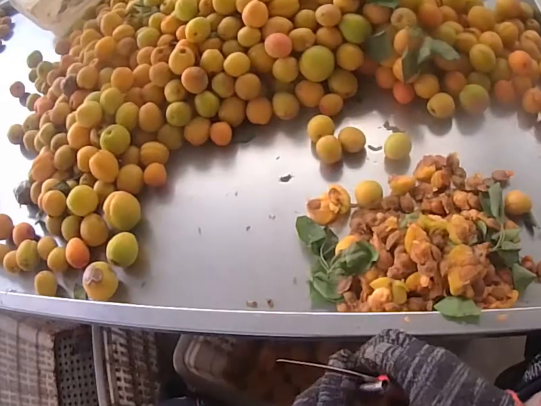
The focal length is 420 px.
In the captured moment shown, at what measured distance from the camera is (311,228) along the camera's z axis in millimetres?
498

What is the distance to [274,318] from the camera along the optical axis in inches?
16.09

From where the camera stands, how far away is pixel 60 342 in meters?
0.91

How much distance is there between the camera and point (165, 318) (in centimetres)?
44.5

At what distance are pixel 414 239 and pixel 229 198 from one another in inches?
10.01

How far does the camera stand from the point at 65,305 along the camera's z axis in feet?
1.54

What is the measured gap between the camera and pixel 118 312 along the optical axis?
46.4 cm

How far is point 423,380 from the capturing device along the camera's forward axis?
273mm

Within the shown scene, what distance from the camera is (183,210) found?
567 millimetres

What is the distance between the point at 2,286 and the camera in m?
0.58

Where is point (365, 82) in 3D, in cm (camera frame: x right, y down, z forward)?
(14.1, -18.7, 60.9)

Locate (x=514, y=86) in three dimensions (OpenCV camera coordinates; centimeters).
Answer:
(35.6, -18.1, 52.6)

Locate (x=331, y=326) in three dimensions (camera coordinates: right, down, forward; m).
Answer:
(0.059, 0.121, 0.395)
